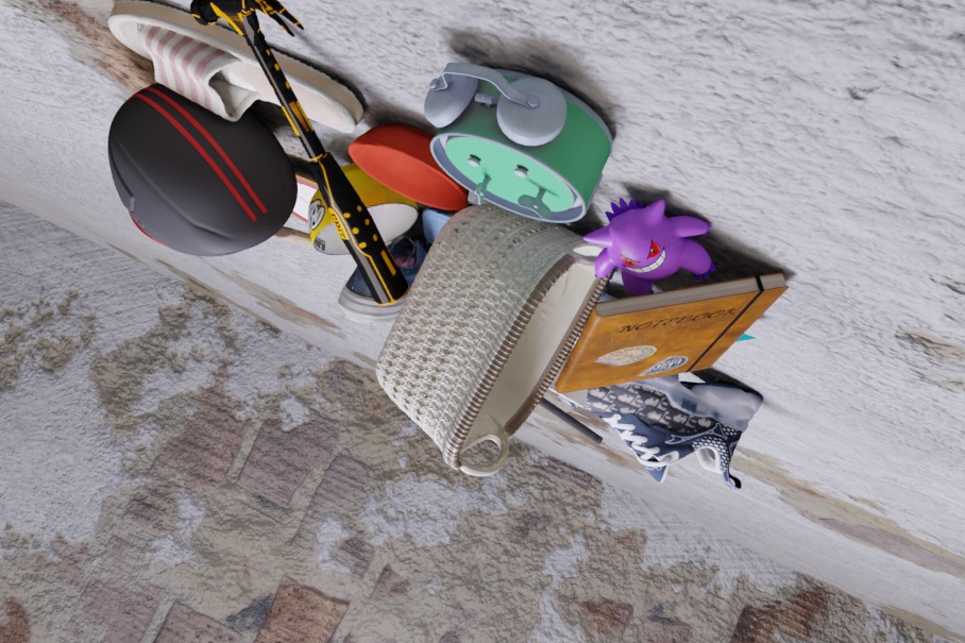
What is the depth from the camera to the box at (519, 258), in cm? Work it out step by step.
Opposite edges: (419, 268), (605, 283)
Physical size across the view ≈ 19.5 cm
Size in the image = √((605 − 419)² + (283 − 268)²) = 187 px
Focal length ≈ 980 px
Depth = focal length × physical size ÷ size in the image = 980 × 19.5 ÷ 187 = 102.2 cm
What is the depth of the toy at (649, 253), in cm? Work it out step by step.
Opposite edges: (587, 234), (705, 234)
Physical size across the view ≈ 9.7 cm
Size in the image = 705 − 587 = 118 px
Depth = focal length × physical size ÷ size in the image = 980 × 9.7 ÷ 118 = 80.6 cm
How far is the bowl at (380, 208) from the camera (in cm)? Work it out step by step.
Opposite edges: (308, 209), (418, 209)
Physical size across the view ≈ 11.6 cm
Size in the image = 418 − 308 = 110 px
Depth = focal length × physical size ÷ size in the image = 980 × 11.6 ÷ 110 = 103.3 cm
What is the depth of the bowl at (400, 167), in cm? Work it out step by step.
Opposite edges: (348, 145), (467, 204)
Physical size across the view ≈ 12.3 cm
Size in the image = √((467 − 348)² + (204 − 145)²) = 133 px
Depth = focal length × physical size ÷ size in the image = 980 × 12.3 ÷ 133 = 90.6 cm
